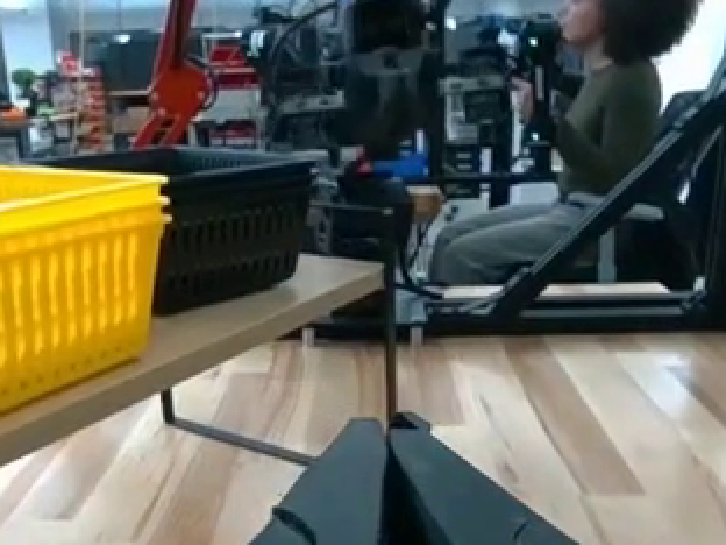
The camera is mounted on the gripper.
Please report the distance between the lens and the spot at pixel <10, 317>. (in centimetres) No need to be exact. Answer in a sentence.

The spot at pixel <10, 317> lies at roughly 24 cm from the camera.

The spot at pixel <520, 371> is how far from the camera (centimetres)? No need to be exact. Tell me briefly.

The depth of the spot at pixel <520, 371> is 67 cm.

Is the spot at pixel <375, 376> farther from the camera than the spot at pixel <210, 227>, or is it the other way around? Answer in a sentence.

Given the spot at pixel <375, 376> and the spot at pixel <210, 227>, the farther one from the lens is the spot at pixel <375, 376>.

